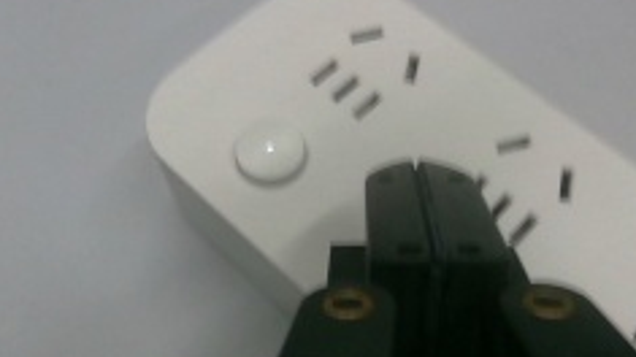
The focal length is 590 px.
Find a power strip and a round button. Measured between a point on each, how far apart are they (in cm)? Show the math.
Power strip: pixel (336, 87), depth: about 12.9 cm
Round button: pixel (271, 144), depth: about 12.1 cm
Gap in the image plane: about 1.9 cm
Depth gap = 12.9 - 12.1 = 0.8 cm
Straight-line distance = sqrt(gap in the image plane^2 + depth gap^2) = sqrt(1.9^2 + 0.8^2) = 2.1 cm
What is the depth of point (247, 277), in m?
0.142
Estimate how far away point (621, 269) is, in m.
0.115
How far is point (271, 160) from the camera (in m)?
0.120
